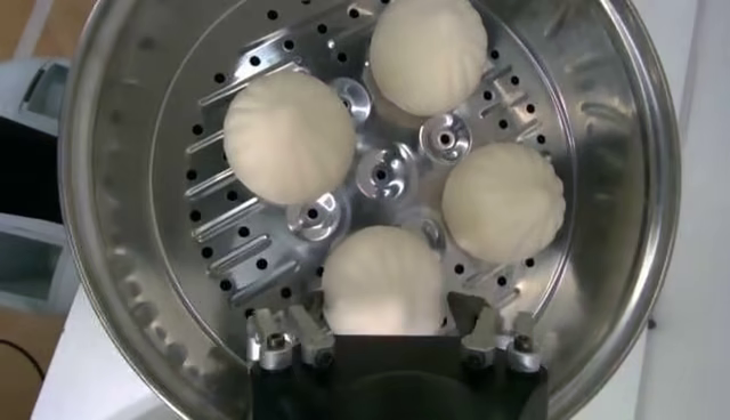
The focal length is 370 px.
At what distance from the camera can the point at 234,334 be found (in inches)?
8.57

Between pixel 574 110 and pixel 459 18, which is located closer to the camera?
pixel 459 18

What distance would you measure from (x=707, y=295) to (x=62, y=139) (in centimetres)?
54.2

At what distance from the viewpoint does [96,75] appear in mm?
164

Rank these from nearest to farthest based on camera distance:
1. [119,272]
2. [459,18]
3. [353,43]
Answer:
[119,272]
[459,18]
[353,43]

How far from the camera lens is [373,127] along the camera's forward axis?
24.7 cm

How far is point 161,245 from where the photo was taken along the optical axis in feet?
0.69

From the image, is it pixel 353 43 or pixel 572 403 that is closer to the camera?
pixel 572 403

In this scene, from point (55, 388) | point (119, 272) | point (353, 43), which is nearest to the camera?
point (119, 272)

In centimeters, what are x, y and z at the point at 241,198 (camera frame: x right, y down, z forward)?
(-7.9, -0.8, 23.1)

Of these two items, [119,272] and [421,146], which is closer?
[119,272]

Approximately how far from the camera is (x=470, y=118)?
26.0 centimetres

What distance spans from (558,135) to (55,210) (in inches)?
35.97

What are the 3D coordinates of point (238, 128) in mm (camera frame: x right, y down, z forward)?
(-68, -43, 194)

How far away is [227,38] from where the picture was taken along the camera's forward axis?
0.24 meters

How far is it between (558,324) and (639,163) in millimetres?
108

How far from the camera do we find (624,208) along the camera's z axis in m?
0.22

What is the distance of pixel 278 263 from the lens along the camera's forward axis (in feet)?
0.76

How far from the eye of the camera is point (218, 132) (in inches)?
9.11

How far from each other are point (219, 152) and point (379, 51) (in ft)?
0.39

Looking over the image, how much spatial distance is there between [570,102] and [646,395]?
0.36 m

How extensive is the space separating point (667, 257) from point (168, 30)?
11.64 inches

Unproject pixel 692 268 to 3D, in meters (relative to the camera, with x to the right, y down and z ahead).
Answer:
(0.351, 0.062, 0.401)
